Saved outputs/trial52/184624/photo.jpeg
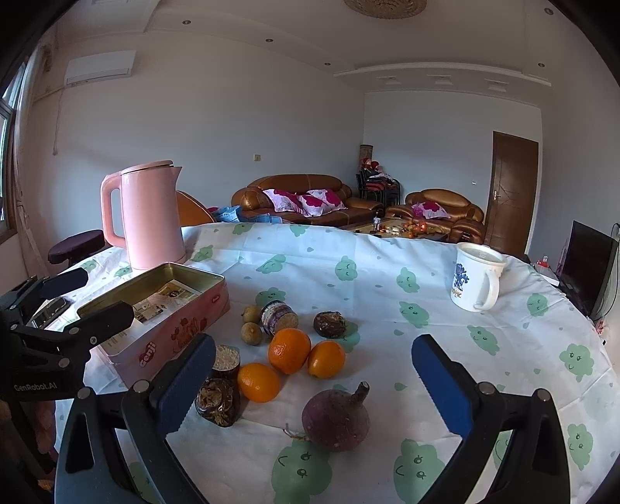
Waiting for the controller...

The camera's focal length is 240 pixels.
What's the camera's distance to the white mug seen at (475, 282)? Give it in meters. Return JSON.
{"answer_m": 0.31}
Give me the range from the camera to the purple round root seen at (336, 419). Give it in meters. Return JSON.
{"answer_m": 0.14}
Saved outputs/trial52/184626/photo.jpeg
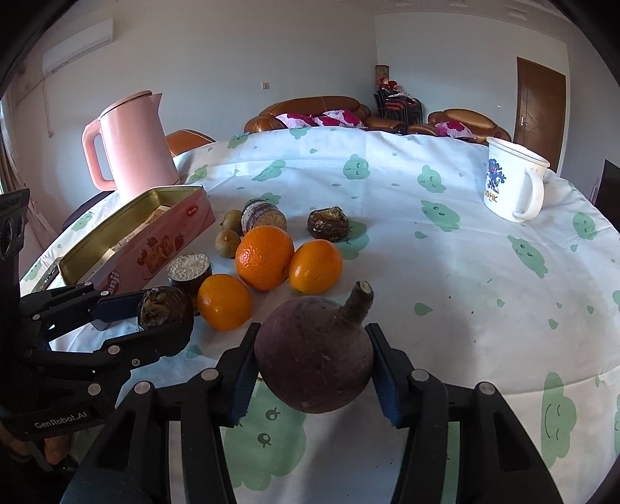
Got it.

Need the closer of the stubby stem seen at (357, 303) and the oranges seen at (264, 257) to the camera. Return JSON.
{"answer": "stubby stem"}
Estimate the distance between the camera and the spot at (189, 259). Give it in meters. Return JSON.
{"answer_m": 0.17}
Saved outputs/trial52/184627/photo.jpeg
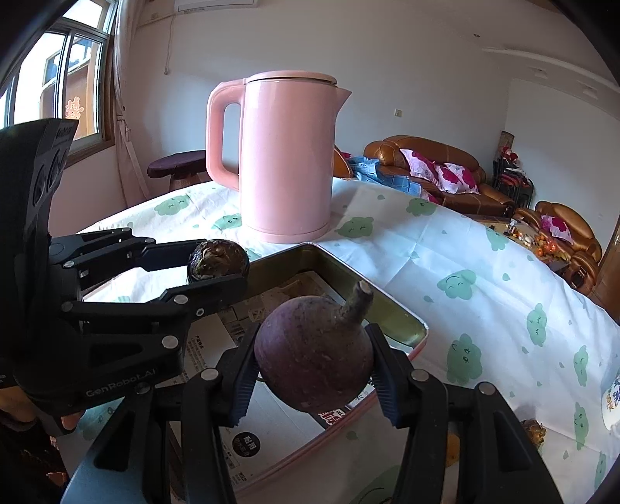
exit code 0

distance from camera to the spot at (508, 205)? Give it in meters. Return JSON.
{"answer_m": 2.34}
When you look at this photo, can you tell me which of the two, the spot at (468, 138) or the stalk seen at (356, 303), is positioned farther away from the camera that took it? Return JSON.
{"answer": "spot at (468, 138)"}
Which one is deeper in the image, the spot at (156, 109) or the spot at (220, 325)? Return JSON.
{"answer": "spot at (156, 109)"}
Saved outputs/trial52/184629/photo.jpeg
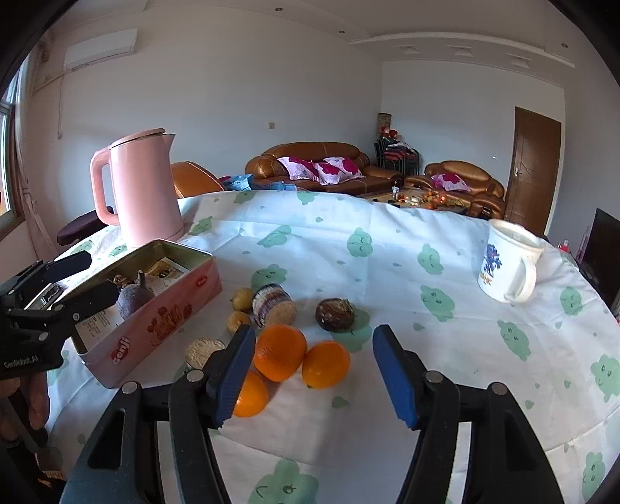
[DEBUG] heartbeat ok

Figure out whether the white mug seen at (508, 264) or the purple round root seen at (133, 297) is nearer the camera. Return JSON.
{"answer": "purple round root"}
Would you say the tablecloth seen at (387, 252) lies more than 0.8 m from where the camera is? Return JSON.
{"answer": false}
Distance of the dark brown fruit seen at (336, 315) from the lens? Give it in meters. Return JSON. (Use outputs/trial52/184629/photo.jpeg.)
{"answer_m": 0.23}
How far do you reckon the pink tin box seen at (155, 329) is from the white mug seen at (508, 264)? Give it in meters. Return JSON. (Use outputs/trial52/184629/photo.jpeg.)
{"answer_m": 0.43}
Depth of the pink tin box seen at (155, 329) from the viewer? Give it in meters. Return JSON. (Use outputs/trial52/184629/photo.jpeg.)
{"answer_m": 0.20}
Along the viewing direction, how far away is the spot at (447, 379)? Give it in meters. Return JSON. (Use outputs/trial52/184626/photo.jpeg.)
{"answer_m": 0.11}
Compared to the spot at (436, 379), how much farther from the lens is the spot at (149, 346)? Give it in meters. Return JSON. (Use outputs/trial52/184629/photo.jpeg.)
{"answer_m": 0.12}
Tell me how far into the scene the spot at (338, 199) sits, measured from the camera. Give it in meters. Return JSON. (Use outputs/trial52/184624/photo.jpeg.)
{"answer_m": 3.31}
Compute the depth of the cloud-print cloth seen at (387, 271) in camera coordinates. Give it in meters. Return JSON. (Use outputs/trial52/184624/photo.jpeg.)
{"answer_m": 0.45}
